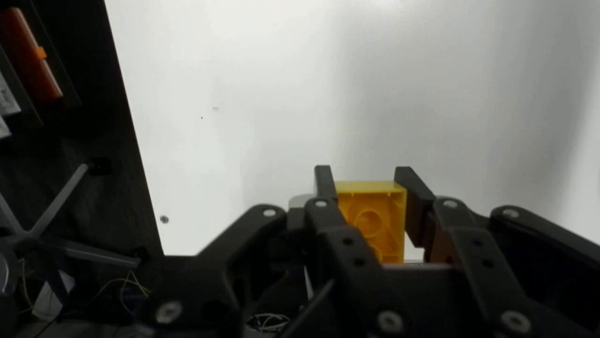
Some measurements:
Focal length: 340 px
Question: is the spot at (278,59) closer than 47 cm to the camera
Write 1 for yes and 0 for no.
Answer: 1

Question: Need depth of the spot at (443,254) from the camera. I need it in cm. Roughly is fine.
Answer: Roughly 11 cm.

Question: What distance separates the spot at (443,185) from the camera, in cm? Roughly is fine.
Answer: Roughly 27 cm.

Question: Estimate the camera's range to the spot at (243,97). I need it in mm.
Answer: Roughly 259 mm.

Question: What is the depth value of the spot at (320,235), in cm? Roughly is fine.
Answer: Roughly 10 cm.

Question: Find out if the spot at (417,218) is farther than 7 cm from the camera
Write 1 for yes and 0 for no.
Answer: 1

